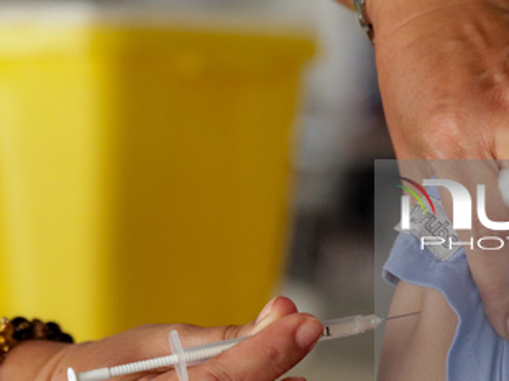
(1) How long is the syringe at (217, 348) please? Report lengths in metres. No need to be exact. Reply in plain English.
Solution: 0.13 m, roughly.
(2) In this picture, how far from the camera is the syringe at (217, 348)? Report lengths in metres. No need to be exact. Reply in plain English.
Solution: 0.53 m, roughly.
